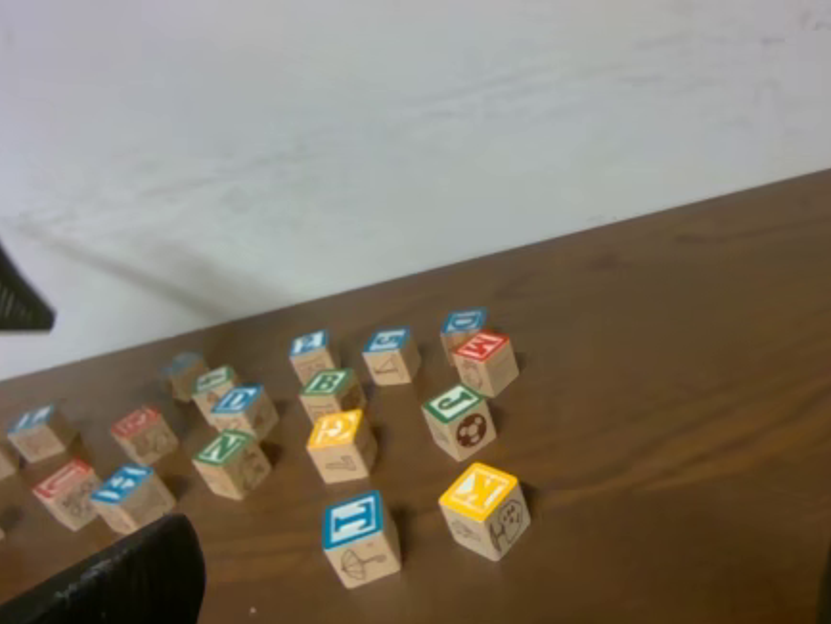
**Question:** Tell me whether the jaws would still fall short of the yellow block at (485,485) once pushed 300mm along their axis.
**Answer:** nope

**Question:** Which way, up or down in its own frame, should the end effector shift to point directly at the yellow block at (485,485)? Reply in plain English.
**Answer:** To aim directly at the yellow block at (485,485), the end effector must shift, in its own frame, down.

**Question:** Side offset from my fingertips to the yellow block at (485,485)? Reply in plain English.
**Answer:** 10mm to the left to line up with the yellow block at (485,485).

